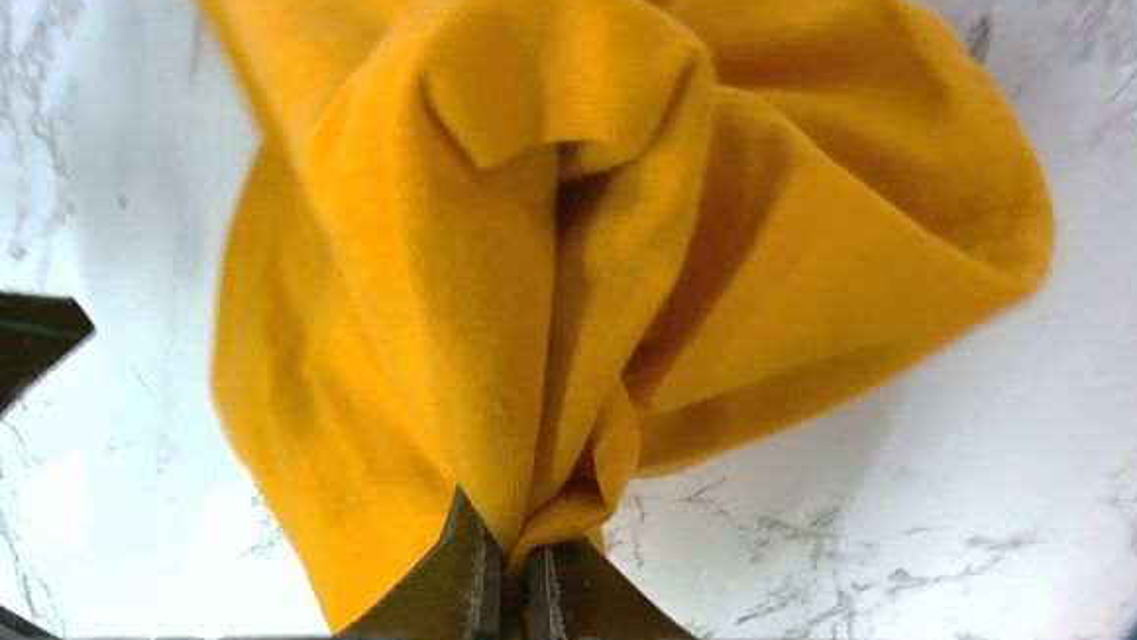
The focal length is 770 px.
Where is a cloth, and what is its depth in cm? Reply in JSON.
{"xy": [615, 191], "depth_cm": 10.7}
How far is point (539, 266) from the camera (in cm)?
10.7
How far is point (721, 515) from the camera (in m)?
0.250
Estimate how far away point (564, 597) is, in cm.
8.9
